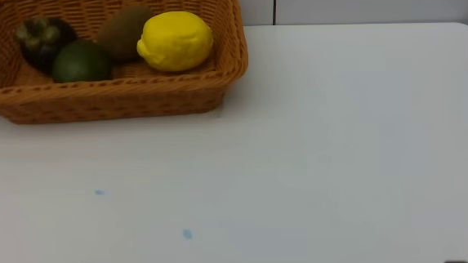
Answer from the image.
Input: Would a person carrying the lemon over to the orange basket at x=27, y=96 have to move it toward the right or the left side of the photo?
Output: left
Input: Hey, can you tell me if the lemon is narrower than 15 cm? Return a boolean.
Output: True
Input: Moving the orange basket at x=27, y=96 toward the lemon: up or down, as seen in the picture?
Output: up
